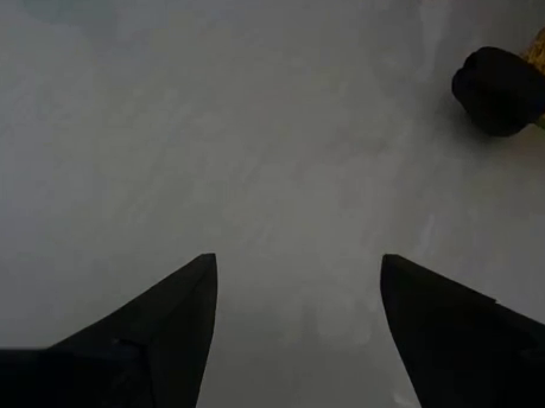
When the spot at pixel (x=124, y=71) and the spot at pixel (x=230, y=286) are compared by camera distance, the farther is the spot at pixel (x=124, y=71).
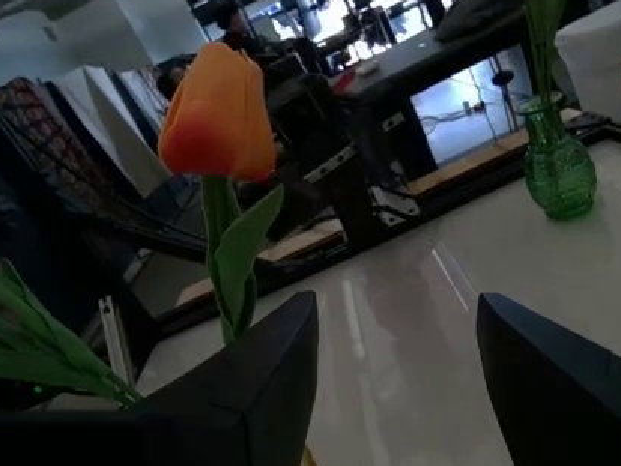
When the spot at pixel (x=241, y=313) and the spot at pixel (x=57, y=121) are compared by camera distance, the farther is the spot at pixel (x=57, y=121).
